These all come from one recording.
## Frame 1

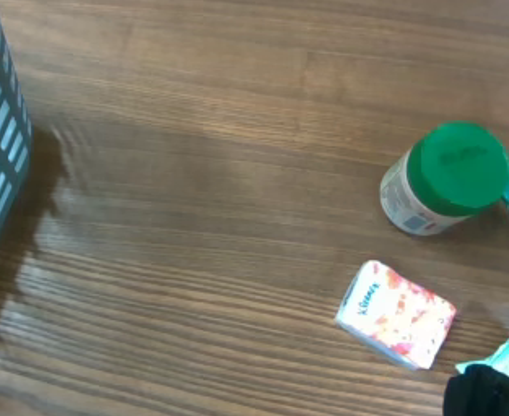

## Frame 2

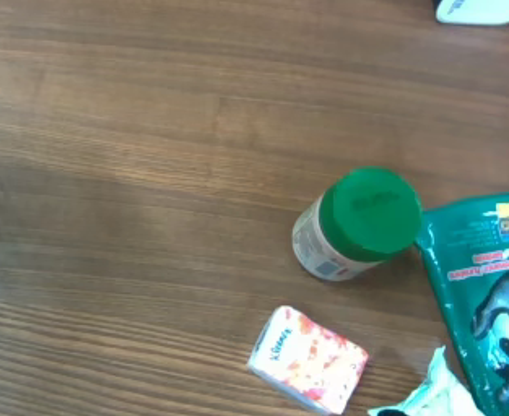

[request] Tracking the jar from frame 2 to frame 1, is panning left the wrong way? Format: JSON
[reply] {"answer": "yes"}
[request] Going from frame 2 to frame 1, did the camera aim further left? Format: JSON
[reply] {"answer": "yes"}
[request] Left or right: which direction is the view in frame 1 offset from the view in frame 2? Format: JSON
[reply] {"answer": "left"}
